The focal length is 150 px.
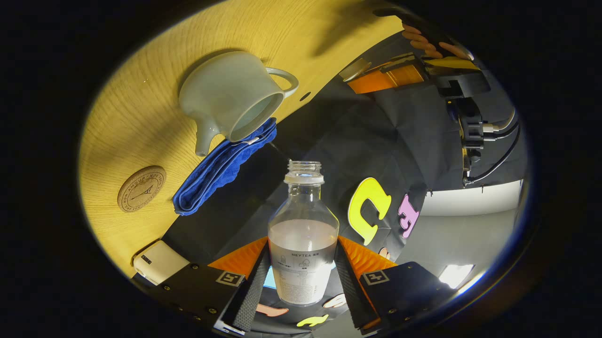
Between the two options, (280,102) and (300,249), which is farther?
(280,102)

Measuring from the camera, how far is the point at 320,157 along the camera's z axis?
2.073ft

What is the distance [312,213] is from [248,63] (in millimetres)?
141

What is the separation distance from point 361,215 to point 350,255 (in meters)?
0.68

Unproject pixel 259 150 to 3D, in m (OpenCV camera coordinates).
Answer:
(-0.152, -0.091, 0.530)

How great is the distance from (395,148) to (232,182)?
1025 mm

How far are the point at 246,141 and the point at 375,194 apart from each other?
720 millimetres

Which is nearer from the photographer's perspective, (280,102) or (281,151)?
(280,102)

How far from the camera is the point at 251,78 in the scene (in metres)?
0.08

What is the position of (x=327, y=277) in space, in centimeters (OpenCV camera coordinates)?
(2.5, 11.5, 11.1)

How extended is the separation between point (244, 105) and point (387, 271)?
0.15 m

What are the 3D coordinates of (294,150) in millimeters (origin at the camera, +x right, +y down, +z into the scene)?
(-26, -100, 584)

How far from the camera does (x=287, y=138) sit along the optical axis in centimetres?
58.1

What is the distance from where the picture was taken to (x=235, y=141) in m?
0.11

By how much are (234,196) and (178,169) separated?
0.940 ft

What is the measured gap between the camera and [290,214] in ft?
0.36

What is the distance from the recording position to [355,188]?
0.69m

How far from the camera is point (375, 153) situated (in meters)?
0.81

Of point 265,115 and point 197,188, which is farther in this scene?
point 197,188

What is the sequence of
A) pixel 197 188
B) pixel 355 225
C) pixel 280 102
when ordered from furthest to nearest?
pixel 355 225 → pixel 197 188 → pixel 280 102

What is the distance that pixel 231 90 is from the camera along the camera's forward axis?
0.08 meters

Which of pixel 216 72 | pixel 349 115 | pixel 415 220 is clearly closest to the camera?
pixel 216 72

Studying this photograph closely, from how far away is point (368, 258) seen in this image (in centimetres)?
8.8
